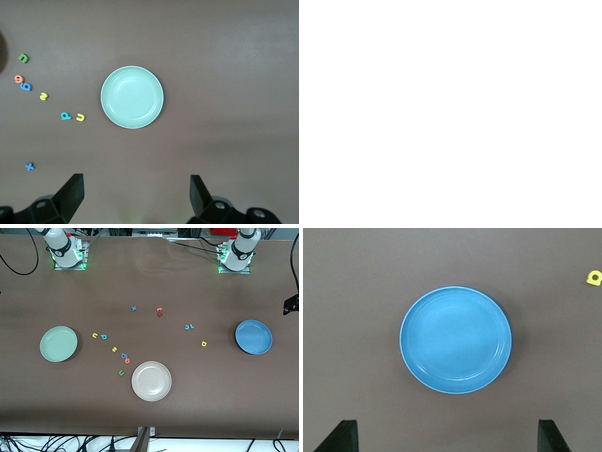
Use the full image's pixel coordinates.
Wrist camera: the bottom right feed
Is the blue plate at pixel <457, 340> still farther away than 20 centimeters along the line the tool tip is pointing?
yes

